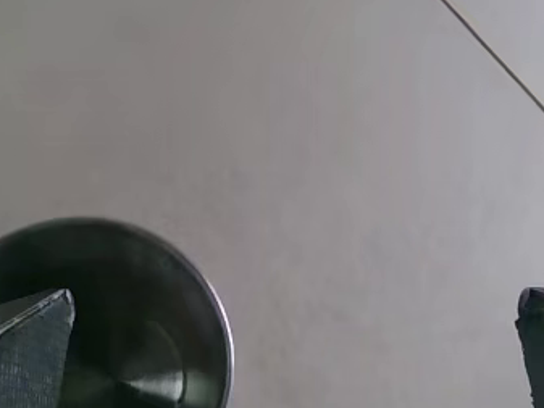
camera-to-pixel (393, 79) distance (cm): 25.0
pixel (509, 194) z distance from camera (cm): 24.4
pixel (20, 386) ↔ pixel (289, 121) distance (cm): 17.2
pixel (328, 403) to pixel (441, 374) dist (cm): 4.1
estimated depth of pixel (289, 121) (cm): 23.7
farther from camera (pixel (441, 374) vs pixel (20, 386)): pixel (441, 374)
